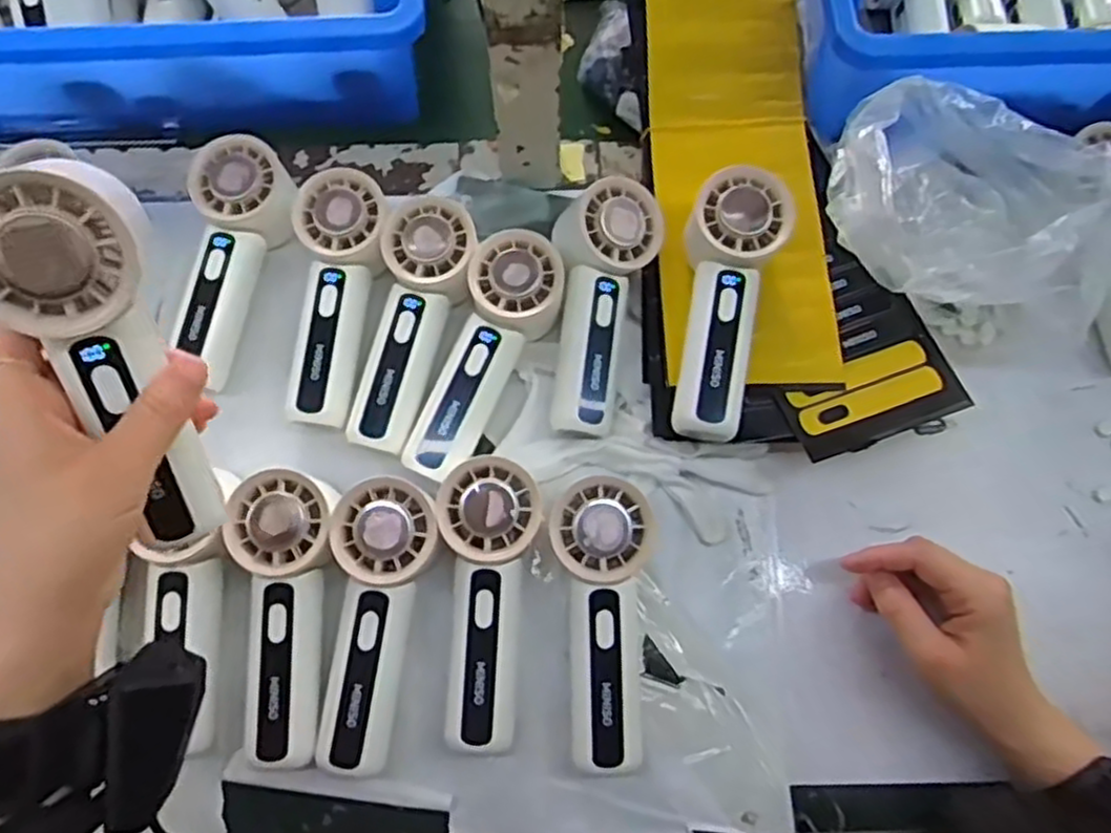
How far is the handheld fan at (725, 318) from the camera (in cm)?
45.3
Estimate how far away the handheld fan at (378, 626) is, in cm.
41.9
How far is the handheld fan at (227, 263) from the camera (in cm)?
47.7
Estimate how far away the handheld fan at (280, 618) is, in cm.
41.9
